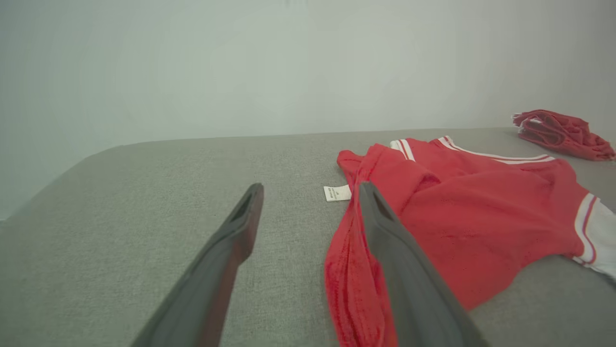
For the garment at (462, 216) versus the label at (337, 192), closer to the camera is the garment.
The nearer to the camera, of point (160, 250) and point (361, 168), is point (160, 250).
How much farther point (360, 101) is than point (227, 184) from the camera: 32.8 cm.
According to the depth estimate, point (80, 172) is 34.8 cm from the camera.
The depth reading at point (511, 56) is 63.3 cm.
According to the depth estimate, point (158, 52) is 49.4 cm from the camera.
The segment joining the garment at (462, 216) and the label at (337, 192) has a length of 12.7 cm.
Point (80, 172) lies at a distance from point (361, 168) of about 42.0 cm.
